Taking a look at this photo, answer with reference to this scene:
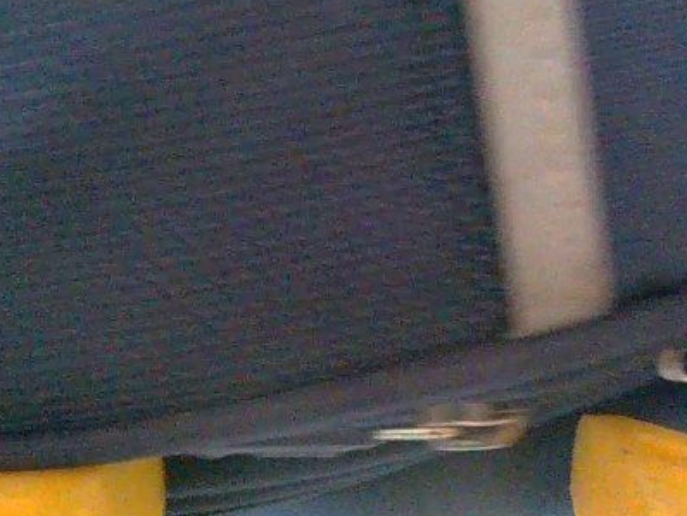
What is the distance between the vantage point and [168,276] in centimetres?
7.2

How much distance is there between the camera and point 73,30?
0.065 meters

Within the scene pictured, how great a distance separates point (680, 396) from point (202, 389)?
0.073 metres

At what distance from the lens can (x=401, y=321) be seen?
0.249ft

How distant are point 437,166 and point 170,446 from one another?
0.137ft

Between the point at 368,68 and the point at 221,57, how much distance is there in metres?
0.015

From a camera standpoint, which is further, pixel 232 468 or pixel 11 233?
pixel 232 468

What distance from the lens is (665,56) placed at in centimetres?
7.3

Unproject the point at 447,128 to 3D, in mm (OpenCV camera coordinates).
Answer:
(11, -14, 72)

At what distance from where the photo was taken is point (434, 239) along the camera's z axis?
74 mm

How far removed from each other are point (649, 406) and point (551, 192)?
1.86 inches

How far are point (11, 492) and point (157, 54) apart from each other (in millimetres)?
49

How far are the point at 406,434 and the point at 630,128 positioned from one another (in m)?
0.045

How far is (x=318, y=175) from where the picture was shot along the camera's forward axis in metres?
0.071

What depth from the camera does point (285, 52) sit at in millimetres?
68

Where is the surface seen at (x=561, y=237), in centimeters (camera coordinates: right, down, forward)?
(2.5, -0.2, 7.6)

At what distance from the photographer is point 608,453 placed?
8.3 centimetres

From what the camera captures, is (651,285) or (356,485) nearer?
(651,285)

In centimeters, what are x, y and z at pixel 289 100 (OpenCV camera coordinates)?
(-0.6, -1.6, 6.9)

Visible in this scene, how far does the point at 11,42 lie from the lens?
0.065 m
